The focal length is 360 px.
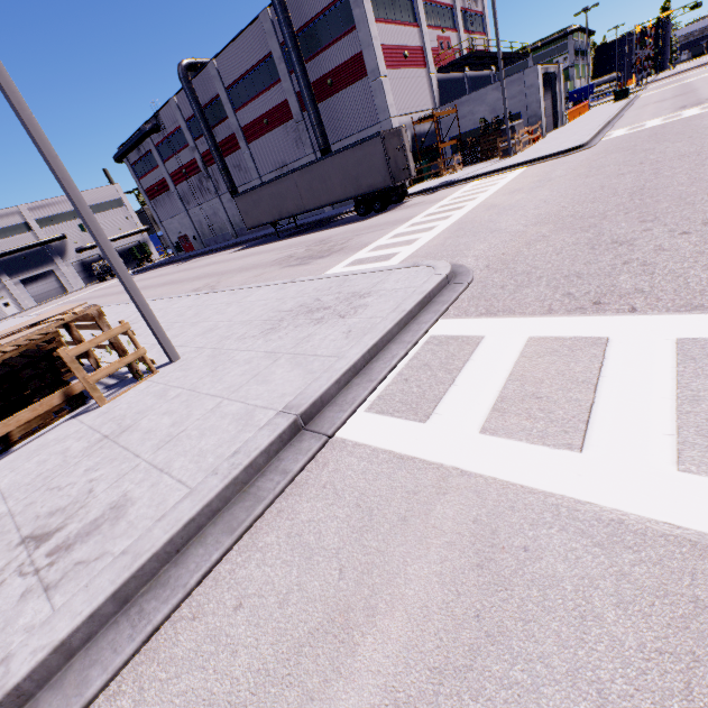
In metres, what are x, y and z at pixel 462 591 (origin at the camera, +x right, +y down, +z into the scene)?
(0.69, 1.50, 2.26)

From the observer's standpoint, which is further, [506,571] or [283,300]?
[283,300]

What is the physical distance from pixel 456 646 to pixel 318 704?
832 mm

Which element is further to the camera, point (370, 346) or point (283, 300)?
point (283, 300)

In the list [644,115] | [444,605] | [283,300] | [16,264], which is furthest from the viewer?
[16,264]

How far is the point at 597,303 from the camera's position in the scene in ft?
15.6

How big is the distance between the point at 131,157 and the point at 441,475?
6033cm

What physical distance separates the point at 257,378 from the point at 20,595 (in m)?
3.22

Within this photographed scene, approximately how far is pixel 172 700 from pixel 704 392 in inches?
178

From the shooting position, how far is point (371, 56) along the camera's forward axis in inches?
970

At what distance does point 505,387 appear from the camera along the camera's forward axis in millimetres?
3853

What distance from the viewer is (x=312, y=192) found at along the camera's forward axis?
79.3ft

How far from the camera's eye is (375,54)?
80.3ft

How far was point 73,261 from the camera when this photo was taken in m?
65.2

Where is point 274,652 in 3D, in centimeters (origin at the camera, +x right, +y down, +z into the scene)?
(-51, 191, 230)

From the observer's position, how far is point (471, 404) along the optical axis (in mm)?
3790

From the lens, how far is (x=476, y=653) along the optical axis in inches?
77.7

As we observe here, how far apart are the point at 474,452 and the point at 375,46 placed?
3037cm

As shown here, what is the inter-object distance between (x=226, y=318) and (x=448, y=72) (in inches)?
1401

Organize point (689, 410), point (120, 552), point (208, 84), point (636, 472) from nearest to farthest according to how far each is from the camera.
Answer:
1. point (636, 472)
2. point (689, 410)
3. point (120, 552)
4. point (208, 84)

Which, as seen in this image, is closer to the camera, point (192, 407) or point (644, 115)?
point (192, 407)

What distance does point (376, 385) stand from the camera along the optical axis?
4641mm

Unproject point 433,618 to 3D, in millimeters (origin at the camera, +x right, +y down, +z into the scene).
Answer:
(484, 1611, 2185)
